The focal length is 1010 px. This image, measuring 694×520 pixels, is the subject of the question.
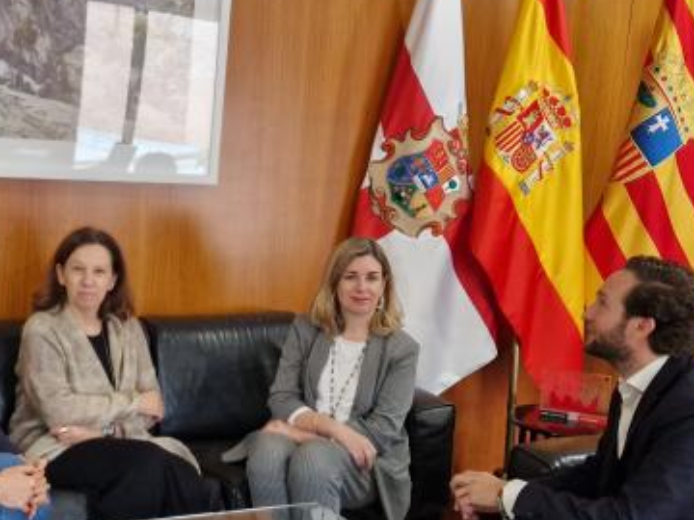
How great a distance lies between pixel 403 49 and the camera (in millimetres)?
3651

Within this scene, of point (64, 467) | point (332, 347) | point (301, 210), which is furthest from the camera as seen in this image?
point (301, 210)

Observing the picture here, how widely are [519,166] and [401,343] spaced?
3.19 ft

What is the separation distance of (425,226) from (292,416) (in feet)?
3.31

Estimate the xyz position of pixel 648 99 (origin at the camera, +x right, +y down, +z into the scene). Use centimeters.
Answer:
(107, -58, 381)

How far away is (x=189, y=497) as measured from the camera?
2572 mm

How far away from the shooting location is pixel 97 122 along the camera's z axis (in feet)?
10.4

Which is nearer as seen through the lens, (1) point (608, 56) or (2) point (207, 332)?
(2) point (207, 332)

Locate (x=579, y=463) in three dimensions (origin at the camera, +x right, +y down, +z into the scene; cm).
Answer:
(58, 51, 263)

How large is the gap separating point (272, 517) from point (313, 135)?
5.41 ft

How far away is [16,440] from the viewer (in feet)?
8.78

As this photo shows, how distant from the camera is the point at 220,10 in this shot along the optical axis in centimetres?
334

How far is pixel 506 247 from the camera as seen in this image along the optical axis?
369 cm

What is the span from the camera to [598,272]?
388 cm

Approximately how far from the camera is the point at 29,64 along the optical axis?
3.01 m

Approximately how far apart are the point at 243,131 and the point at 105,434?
49.1 inches

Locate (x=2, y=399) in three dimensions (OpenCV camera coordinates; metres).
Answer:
(-0.98, 0.40, 2.79)

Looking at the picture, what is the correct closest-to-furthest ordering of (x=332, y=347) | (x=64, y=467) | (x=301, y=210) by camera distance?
1. (x=64, y=467)
2. (x=332, y=347)
3. (x=301, y=210)

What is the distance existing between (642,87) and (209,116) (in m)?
1.60

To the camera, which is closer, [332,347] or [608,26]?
[332,347]

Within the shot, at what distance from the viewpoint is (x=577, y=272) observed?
3787 mm

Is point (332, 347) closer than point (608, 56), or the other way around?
point (332, 347)

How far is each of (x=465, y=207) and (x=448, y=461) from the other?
1.00m
